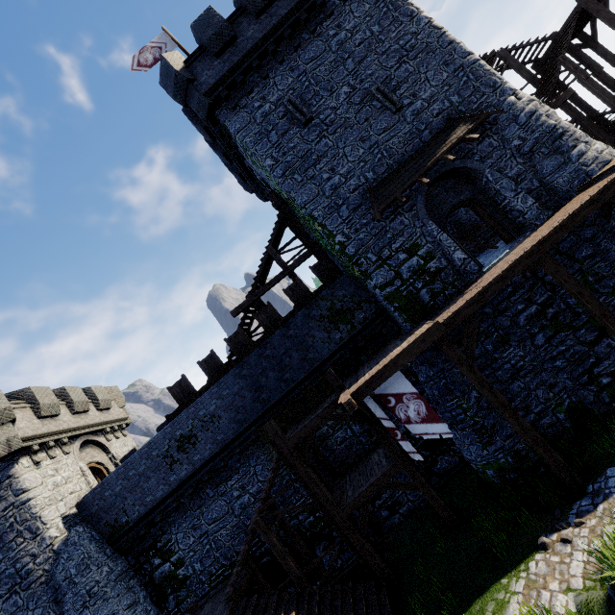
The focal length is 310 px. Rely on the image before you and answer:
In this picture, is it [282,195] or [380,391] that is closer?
[380,391]

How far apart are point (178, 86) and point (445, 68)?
12.2 metres

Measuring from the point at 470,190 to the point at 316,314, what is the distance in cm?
884

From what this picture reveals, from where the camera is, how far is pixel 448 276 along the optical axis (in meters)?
12.6

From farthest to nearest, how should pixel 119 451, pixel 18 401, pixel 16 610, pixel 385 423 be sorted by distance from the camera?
pixel 119 451
pixel 18 401
pixel 16 610
pixel 385 423

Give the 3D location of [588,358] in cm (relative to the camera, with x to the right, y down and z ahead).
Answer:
(972, 178, 1063)

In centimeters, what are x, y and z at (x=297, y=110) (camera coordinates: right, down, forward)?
(-46, -896, 1402)

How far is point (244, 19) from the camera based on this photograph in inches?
567

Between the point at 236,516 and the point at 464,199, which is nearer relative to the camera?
the point at 464,199

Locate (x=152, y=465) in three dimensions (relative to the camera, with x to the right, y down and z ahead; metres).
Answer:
(-7.57, 7.71, 15.00)

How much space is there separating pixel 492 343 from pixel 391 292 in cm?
417

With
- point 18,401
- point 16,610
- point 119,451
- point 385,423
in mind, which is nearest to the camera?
point 385,423

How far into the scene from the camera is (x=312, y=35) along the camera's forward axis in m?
14.3

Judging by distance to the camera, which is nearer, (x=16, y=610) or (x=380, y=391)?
(x=380, y=391)

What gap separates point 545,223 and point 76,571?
925 inches

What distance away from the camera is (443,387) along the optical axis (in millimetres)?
11383

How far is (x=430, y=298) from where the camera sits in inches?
497

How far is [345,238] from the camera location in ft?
43.9

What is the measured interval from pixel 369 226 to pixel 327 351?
6115mm

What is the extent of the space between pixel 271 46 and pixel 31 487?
75.4ft

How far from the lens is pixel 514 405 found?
1087 cm

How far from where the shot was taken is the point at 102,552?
14.0 metres

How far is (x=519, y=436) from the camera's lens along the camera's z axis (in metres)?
10.5
